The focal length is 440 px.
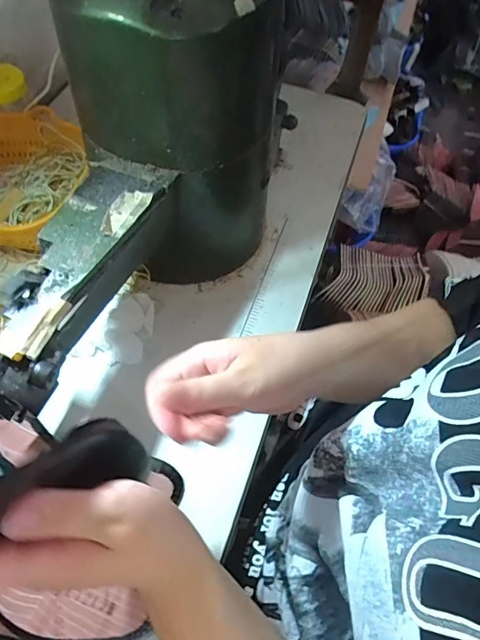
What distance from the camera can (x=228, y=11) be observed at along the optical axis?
32.2 centimetres

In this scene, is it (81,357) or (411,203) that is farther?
(411,203)

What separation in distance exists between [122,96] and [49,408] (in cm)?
33.8

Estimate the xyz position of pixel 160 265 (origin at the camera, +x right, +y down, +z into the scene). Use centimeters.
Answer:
(-10.2, -7.0, 55.7)

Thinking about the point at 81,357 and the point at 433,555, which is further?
the point at 81,357

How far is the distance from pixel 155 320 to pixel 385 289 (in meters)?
0.78

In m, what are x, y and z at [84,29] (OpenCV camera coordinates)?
(-0.120, -0.224, 0.328)

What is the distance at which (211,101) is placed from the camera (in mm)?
371

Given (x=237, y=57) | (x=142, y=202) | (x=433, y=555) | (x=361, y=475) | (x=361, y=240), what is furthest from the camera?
(x=361, y=240)

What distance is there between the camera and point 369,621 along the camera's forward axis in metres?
0.25

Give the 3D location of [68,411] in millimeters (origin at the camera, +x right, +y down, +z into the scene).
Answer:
(-188, 100, 481)

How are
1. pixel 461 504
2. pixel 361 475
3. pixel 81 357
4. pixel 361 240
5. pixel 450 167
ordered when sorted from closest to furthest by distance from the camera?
1. pixel 461 504
2. pixel 361 475
3. pixel 81 357
4. pixel 361 240
5. pixel 450 167

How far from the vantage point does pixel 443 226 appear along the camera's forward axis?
4.891 ft

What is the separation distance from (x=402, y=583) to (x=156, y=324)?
38.3 cm

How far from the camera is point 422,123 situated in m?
1.63

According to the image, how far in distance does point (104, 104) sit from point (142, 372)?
285 mm

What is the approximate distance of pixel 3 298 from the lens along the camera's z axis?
12.87 inches

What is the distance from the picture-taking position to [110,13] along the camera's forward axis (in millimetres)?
313

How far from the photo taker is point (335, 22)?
900 mm

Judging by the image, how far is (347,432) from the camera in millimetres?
316

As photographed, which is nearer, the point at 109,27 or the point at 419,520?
the point at 419,520

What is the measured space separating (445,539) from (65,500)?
0.20 metres

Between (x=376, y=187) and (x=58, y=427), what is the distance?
1166 mm
